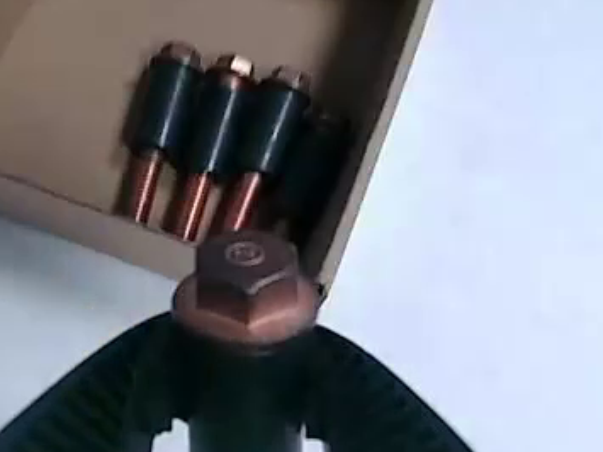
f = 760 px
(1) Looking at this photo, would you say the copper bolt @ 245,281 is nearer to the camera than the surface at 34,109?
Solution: Yes.
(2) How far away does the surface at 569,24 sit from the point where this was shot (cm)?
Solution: Maybe 33.7 cm.
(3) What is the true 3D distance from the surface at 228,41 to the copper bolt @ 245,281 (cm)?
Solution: I'd say 21.4 cm.
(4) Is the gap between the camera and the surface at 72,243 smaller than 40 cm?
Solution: Yes.
